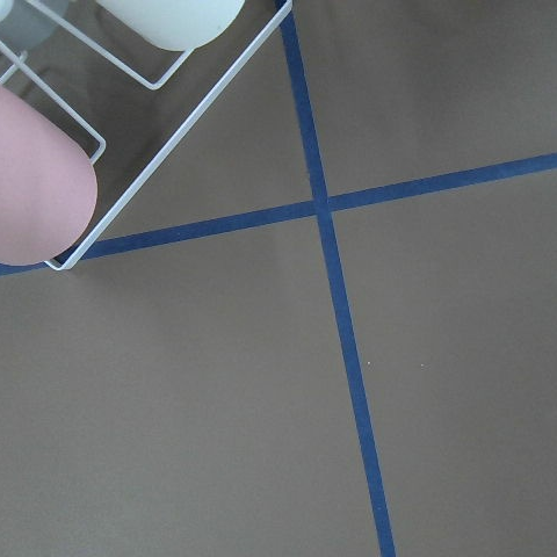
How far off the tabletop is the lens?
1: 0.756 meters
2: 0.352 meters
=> 2
